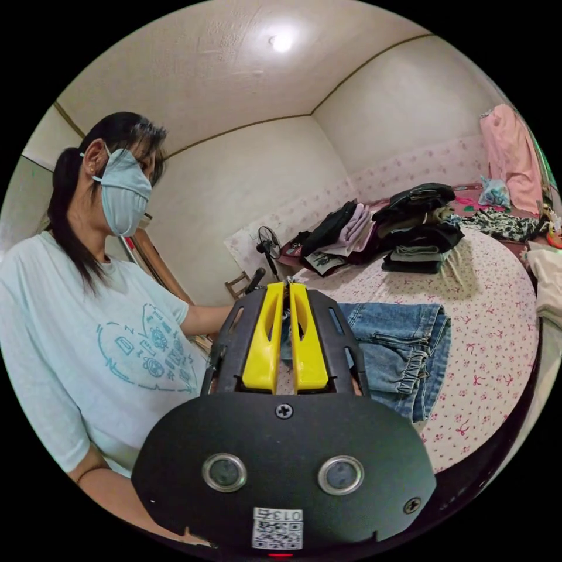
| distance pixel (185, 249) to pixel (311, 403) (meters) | 2.64 |
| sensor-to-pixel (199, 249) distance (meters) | 2.24 |
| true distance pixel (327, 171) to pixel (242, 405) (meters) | 3.58 |
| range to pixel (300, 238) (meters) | 2.42 |
